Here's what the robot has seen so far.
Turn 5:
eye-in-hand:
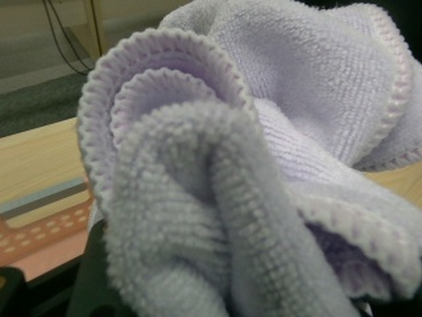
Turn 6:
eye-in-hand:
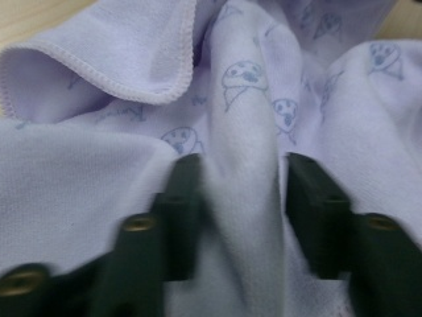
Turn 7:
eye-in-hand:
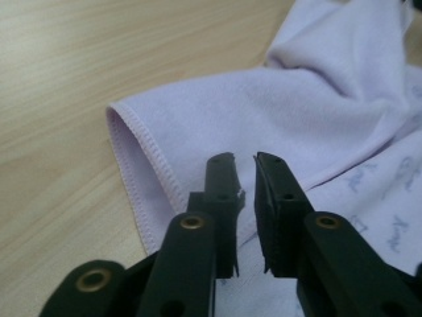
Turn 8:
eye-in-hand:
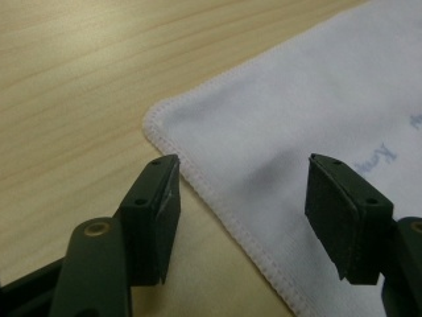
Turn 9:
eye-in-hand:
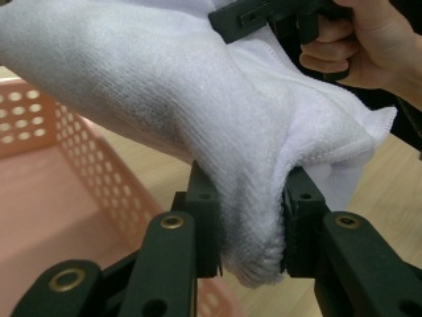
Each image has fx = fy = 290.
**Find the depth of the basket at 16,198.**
27.5 cm

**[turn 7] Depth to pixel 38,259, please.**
12.7 cm

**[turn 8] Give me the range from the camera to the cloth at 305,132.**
12.8 cm

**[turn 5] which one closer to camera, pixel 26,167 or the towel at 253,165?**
the towel at 253,165

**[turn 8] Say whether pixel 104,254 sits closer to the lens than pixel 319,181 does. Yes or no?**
yes

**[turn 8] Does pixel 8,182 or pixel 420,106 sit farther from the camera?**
pixel 420,106

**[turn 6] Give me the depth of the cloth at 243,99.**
10.1 cm

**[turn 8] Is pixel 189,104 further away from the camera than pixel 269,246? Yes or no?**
yes

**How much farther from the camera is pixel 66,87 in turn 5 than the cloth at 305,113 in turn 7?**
123.2 cm

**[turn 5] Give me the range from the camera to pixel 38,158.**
41.0 cm

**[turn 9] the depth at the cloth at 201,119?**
8.5 cm

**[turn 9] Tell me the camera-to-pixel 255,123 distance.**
8.6 cm

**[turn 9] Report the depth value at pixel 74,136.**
29.0 cm

